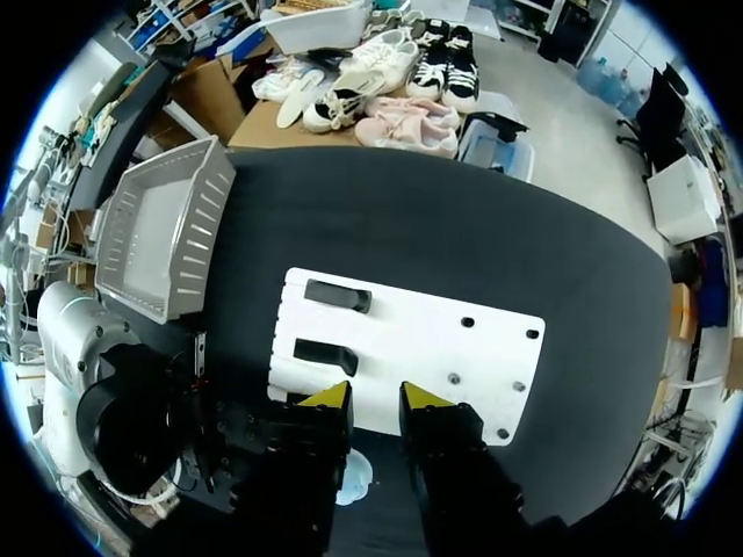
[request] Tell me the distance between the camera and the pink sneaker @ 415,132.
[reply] 440 mm
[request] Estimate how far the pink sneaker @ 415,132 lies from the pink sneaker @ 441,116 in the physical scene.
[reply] 117 mm
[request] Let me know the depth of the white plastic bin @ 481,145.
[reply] 858 mm
